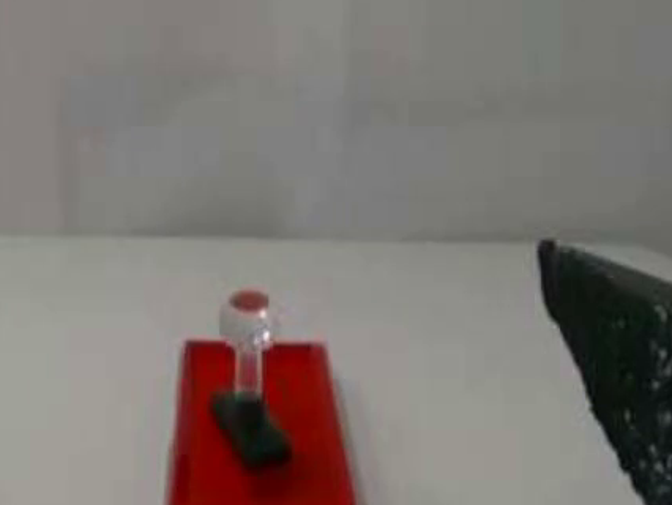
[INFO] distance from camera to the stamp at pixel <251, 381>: 398 millimetres
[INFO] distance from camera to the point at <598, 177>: 658 millimetres
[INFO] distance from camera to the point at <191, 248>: 619 millimetres
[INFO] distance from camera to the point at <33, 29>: 561 millimetres
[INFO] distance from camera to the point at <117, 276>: 565 millimetres
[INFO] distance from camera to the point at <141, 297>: 542 millimetres
